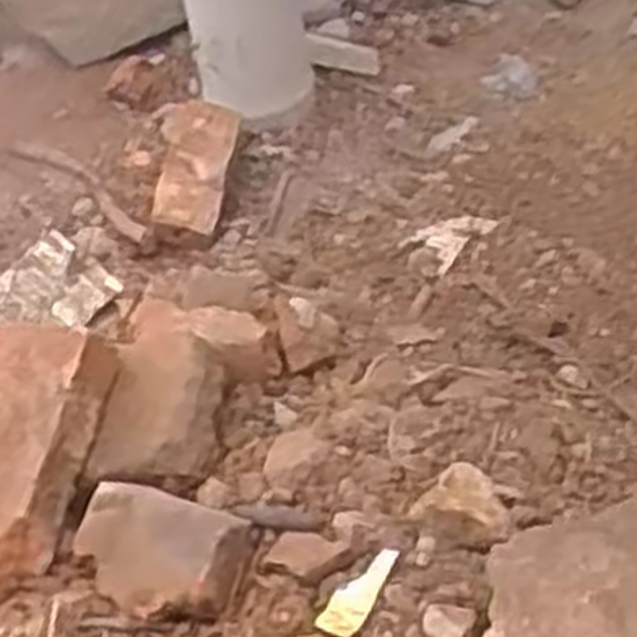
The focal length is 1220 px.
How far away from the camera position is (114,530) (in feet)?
2.183

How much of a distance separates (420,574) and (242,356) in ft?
0.658

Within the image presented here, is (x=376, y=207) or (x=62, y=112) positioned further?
(x=62, y=112)

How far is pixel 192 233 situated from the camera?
0.868 m

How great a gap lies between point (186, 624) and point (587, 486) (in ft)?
0.728

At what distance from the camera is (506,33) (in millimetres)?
1012

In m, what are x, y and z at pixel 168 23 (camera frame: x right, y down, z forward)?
(-0.127, -0.249, 1.033)

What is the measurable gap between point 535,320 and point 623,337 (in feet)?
0.179

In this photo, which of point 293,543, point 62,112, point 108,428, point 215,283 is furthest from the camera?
point 62,112

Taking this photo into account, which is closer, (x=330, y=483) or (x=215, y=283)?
(x=330, y=483)

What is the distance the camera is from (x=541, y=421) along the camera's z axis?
670 millimetres

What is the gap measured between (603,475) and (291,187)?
36.9 cm

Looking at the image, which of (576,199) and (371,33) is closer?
(576,199)

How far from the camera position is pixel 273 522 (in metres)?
0.664

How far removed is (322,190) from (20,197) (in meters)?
0.241

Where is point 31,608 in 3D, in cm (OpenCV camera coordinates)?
(-15.2, 15.3, 66.1)

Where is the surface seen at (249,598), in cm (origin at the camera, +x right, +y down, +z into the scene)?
(-3.5, 14.4, 63.6)

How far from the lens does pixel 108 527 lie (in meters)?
0.668

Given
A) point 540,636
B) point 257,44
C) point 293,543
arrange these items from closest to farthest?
point 540,636
point 293,543
point 257,44

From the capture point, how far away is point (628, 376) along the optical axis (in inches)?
28.55

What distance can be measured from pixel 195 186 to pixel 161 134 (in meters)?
0.082

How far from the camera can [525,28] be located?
3.294 feet

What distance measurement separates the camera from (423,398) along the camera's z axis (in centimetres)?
71.5
